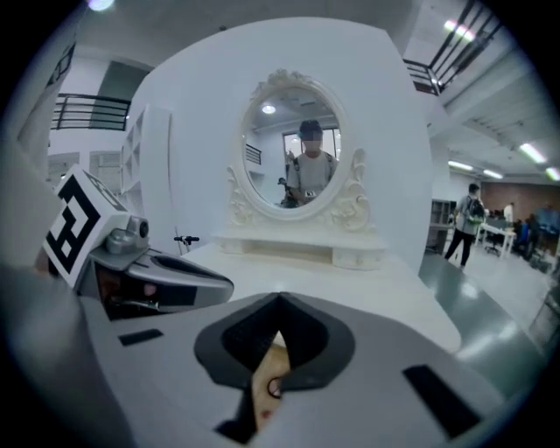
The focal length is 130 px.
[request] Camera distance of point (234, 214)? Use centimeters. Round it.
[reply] 70 cm.
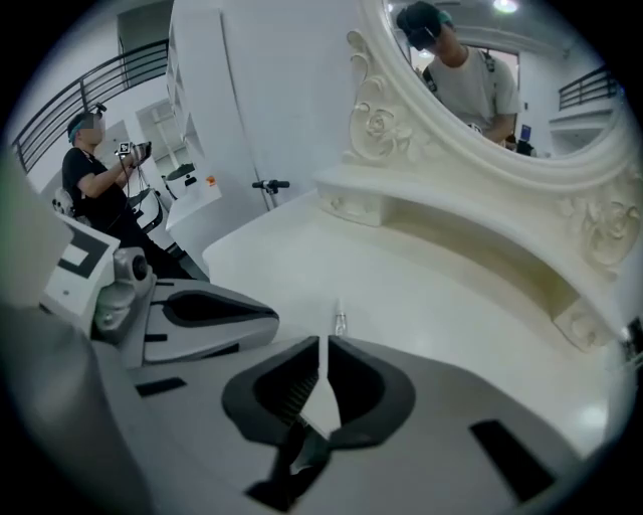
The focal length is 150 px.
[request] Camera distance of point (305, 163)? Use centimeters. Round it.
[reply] 53 cm.
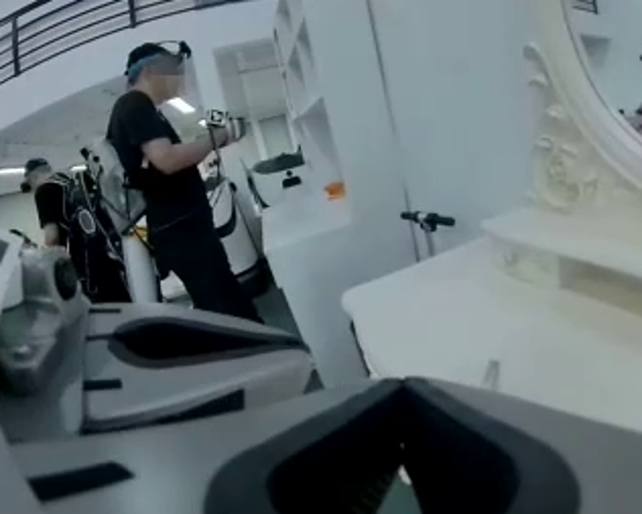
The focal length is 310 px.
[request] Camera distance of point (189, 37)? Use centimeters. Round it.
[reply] 250 cm.
